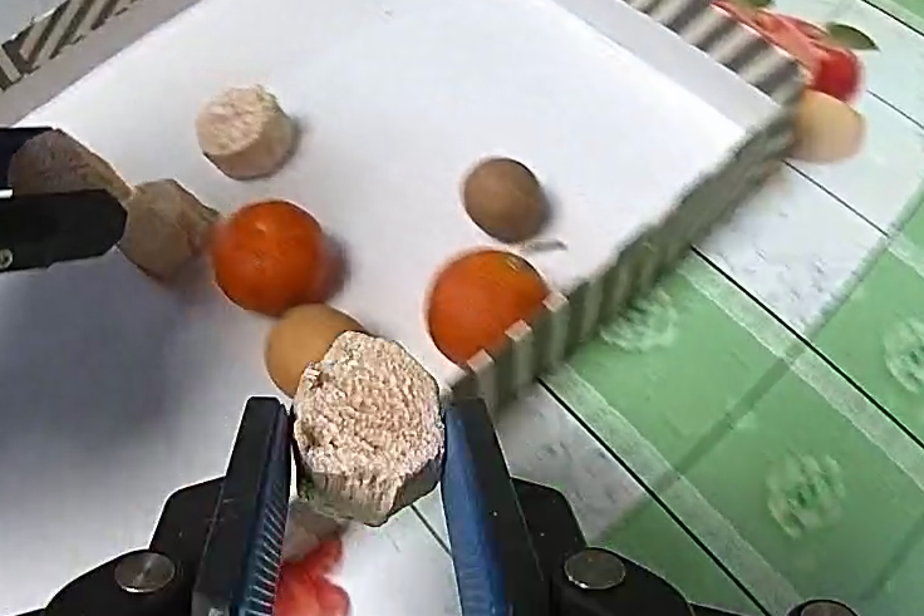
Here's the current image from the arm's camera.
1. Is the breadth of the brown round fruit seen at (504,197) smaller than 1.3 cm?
No
